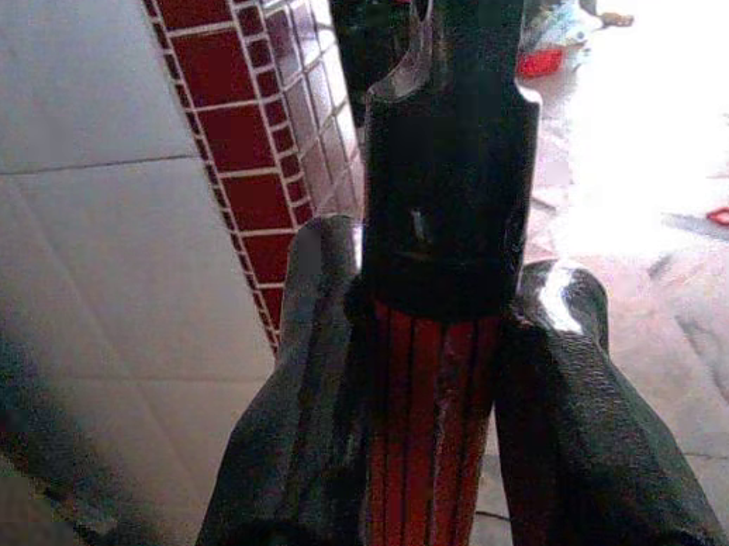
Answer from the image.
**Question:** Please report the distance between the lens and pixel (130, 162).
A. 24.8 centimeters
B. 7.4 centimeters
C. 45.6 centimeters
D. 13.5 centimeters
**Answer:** C

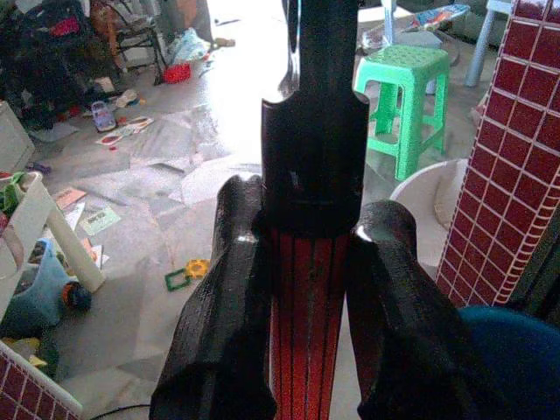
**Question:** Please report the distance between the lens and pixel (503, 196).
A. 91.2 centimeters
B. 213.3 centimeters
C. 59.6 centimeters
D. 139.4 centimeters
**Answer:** C

